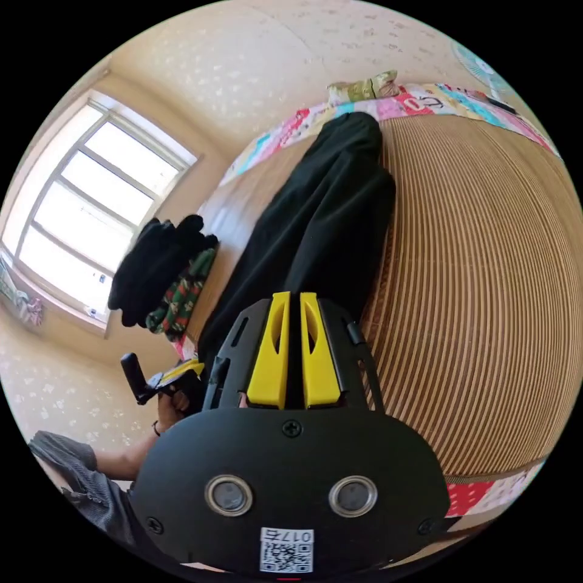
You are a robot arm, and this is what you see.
1. Which one's nearer, the surface at (248,197) or the surface at (198,184)?
Options: the surface at (248,197) | the surface at (198,184)
the surface at (248,197)
2. What is the depth value of the surface at (180,333)?
Options: 398 millimeters | 225 millimeters
398 millimeters
3. Say how far the surface at (188,198) is from the surface at (198,184).
Options: 92 millimeters | 172 millimeters
172 millimeters
4. Which sits in front relative to the camera, the surface at (429,194) or the surface at (188,198)?
Options: the surface at (188,198) | the surface at (429,194)
the surface at (429,194)
5. Estimate the distance between the camera and the surface at (436,253).
Options: 549 millimeters | 282 millimeters | 145 millimeters
145 millimeters
